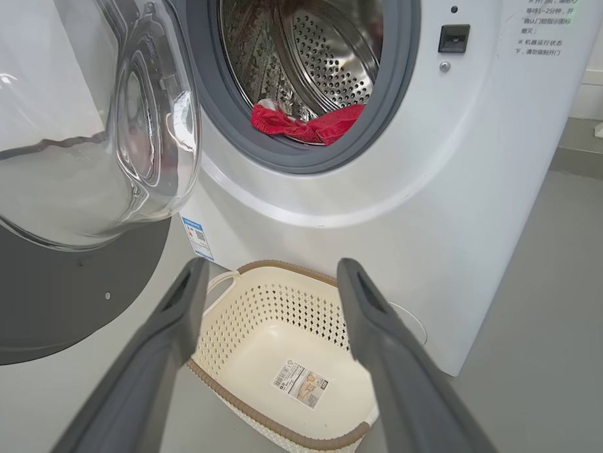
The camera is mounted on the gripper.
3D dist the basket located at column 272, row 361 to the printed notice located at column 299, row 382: 6.3 cm.
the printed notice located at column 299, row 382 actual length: 8.2 cm.
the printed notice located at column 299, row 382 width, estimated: 5.4 cm.
